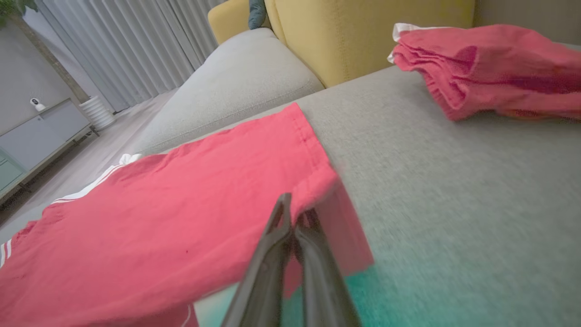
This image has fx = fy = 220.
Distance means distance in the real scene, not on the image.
The spot at pixel x=172, y=221 lies at a distance from the spot at pixel x=65, y=119 of about 320.9 centimetres.
The spot at pixel x=467, y=65 lies at roughly 16.0 centimetres from the camera.
The distance separating the spot at pixel x=129, y=47 and the spot at pixel x=332, y=42 is roughly 384.7 centimetres.
The z-distance from the camera to the spot at pixel x=129, y=47 is 305.0 centimetres.
The camera depth at the spot at pixel x=413, y=121 is 20.8 centimetres.
The depth of the spot at pixel x=179, y=262 is 16.2 centimetres.
From the lens, the spot at pixel x=332, y=42 is about 46.4 centimetres away.
